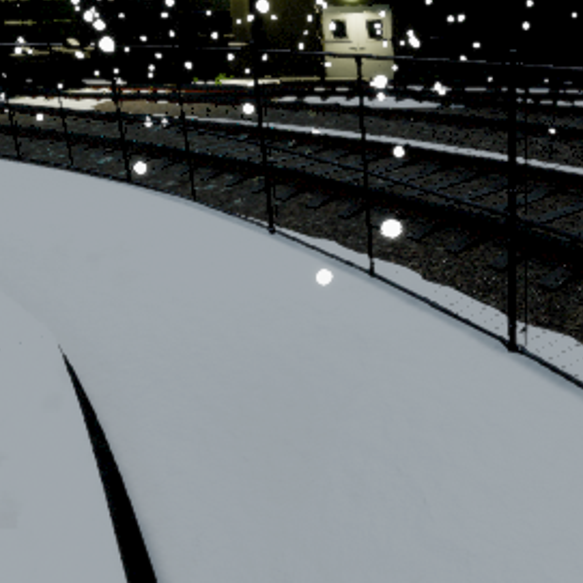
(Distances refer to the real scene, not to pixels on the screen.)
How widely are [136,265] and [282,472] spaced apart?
3.73 metres

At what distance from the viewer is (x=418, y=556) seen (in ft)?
11.2

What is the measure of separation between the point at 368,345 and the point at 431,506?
1.89 meters

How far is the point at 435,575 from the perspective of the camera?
3281 millimetres

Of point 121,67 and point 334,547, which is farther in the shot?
point 121,67

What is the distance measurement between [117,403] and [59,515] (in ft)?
5.47

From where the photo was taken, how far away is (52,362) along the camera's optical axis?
5.37 m

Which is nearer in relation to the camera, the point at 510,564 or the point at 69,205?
the point at 510,564

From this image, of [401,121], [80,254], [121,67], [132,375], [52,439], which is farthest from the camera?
[121,67]

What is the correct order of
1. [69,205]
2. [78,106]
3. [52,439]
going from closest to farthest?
[52,439]
[69,205]
[78,106]

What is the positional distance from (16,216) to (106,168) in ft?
8.13

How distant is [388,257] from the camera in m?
7.07

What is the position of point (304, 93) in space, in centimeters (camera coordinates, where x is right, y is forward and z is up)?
(41, 1814, 531)

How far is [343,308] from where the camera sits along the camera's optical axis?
19.8 feet

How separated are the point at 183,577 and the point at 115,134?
1266 cm

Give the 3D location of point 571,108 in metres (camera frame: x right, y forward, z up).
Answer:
(5.78, 13.14, 3.78)

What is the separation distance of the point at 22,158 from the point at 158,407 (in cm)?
994

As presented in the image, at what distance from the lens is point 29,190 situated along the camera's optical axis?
37.9ft

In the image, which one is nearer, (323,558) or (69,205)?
(323,558)

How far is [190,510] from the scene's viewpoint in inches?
173

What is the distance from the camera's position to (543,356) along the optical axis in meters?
4.85

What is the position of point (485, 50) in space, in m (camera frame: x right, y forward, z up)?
(5.95, 19.84, 7.44)

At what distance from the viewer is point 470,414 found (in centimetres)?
432
